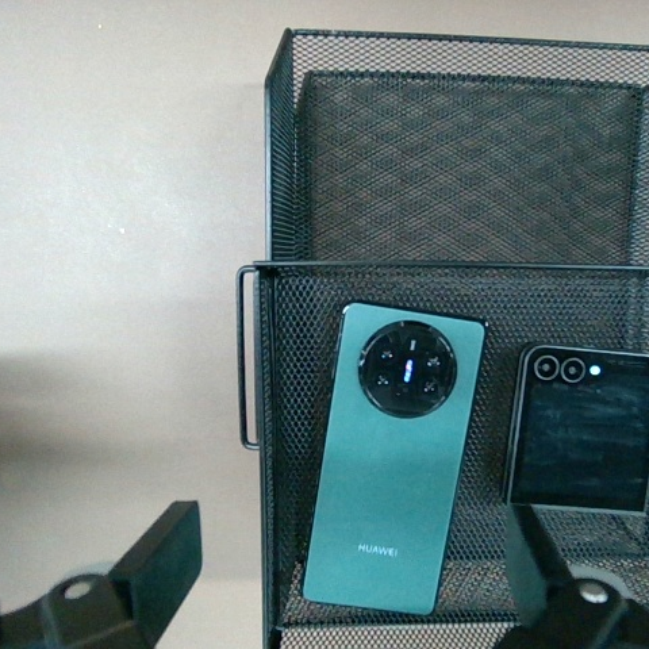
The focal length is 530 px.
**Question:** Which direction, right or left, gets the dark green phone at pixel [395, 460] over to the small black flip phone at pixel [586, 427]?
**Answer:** right

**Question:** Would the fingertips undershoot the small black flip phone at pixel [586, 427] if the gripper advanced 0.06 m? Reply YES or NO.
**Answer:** YES

